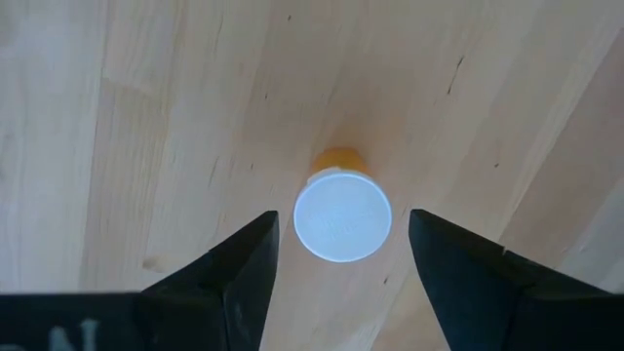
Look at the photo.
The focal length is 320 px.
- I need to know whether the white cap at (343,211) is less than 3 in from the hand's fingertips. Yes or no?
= yes
